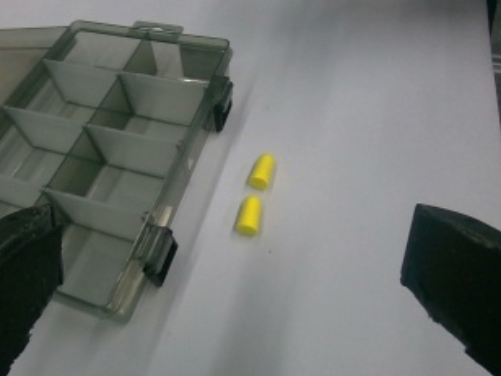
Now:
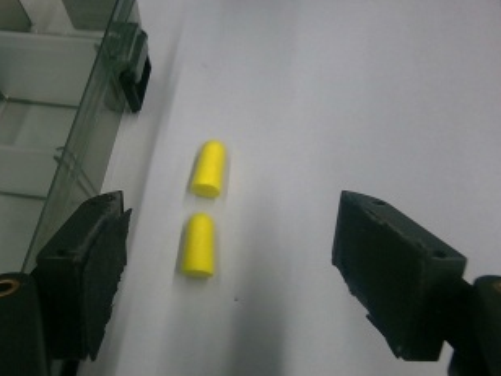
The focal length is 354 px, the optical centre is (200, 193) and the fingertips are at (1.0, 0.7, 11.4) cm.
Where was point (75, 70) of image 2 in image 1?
[187, 102]
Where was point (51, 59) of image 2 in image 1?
[174, 93]
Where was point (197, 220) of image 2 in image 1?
[250, 200]
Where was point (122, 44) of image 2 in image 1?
[219, 89]
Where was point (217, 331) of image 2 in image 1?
[255, 267]
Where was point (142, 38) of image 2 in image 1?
[230, 86]
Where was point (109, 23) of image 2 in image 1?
[213, 76]
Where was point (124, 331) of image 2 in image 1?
[196, 260]
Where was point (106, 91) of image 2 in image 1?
[205, 117]
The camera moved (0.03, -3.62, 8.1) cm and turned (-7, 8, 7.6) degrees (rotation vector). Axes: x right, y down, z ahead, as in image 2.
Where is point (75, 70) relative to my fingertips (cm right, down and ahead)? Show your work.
Match in image 1: (187, 102)
Lens distortion: small
With the camera's turn undone = (187, 102) rotated by (7, -8, -7.6) degrees = (120, 58)
Parallax in x = 120 − 75 = 45 px
Pixels from centre = 120 − 200 = -80 px
Depth = (focal length × move right − pixels from centre × move ahead) / parallax = (354 × 0.03 − (-80) × 8.1) / 45 = (10.62 − (-648)) / 45 = 658.62 / 45 = 14.6 cm
Right of the camera = (x − centre x) × depth / focal length = (75 − 200) × 14.6 / 354 = -5.2 cm
Down from the camera = (y − centre y) × depth / focal length = (70 − 193) × 14.6 / 354 = -5.1 cm
From the fingertips = (right, down, depth) − fingertips = (-5.2, -5.1, 14.6) − (1.0, 0.7, 11.4) = (-6.2, -5.8, 3.2) cm
Is that point where the fingertips would close? no
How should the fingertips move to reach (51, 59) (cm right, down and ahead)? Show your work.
Match in image 1: (174, 93)
Lens distortion: small
With the camera's turn undone = (174, 93) rotated by (7, -8, -7.6) degrees = (104, 50)
Parallax in x = 104 − 51 = 53 px
Pixels from centre = 104 − 200 = -96 px
Depth = (focal length × move right − pixels from centre × move ahead) / parallax = (354 × 0.03 − (-96) × 8.1) / 53 = (10.62 − (-777.6)) / 53 = 788.22 / 53 = 14.9 cm
Right of the camera = (x − centre x) × depth / focal length = (51 − 200) × 14.9 / 354 = -6.3 cm
Down from the camera = (y − centre y) × depth / focal length = (59 − 193) × 14.9 / 354 = -5.6 cm
From the fingertips = (right, down, depth) − fingertips = (-6.3, -5.6, 14.9) − (1.0, 0.7, 11.4) = (-7.3, -6.3, 3.5) cm
Is that point where the fingertips would close? no
